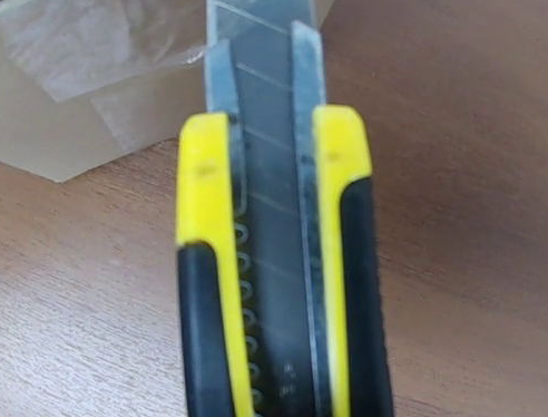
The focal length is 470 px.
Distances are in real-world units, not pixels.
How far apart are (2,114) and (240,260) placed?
9.2 cm

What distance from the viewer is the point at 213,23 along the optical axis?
0.070 m

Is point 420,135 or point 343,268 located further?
point 420,135

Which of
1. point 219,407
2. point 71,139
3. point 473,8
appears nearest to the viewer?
point 219,407

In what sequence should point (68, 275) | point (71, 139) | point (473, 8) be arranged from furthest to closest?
1. point (473, 8)
2. point (68, 275)
3. point (71, 139)

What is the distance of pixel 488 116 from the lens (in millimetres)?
250

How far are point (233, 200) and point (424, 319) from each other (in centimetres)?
20.3

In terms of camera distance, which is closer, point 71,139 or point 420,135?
point 71,139

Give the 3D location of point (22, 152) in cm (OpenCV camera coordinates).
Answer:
(-9.4, -2.1, 15.4)

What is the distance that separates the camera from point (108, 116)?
157mm

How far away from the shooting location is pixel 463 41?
251 millimetres

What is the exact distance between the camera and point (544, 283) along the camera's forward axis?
0.815ft

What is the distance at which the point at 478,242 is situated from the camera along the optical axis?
0.807 feet

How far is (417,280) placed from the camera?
24.2cm

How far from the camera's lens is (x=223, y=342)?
0.204ft

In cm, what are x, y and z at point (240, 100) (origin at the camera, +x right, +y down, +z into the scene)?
(-0.5, -1.6, 7.0)

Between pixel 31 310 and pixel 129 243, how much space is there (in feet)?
0.232

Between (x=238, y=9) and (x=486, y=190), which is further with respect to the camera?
(x=486, y=190)

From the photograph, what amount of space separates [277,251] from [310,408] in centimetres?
2.5

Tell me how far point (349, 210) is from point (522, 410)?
26.4 cm

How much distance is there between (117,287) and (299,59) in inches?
7.55

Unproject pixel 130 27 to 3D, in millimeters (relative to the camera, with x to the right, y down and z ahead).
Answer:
(-34, -41, 98)

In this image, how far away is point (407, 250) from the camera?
0.243m
